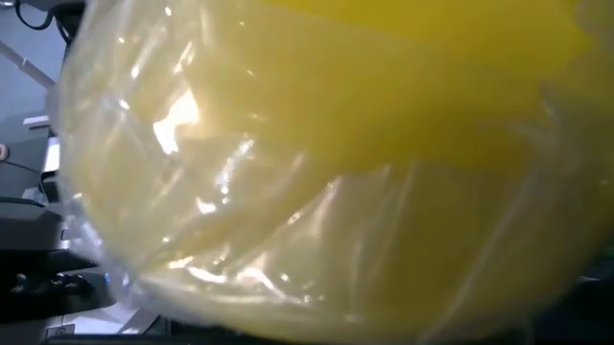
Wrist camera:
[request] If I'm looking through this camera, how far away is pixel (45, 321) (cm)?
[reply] 32.0 cm
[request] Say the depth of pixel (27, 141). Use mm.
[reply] 1424 mm
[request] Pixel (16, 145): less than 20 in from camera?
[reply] no
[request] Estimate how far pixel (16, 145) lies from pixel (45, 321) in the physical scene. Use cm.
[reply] 154.9 cm
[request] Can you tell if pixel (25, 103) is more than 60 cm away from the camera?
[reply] yes
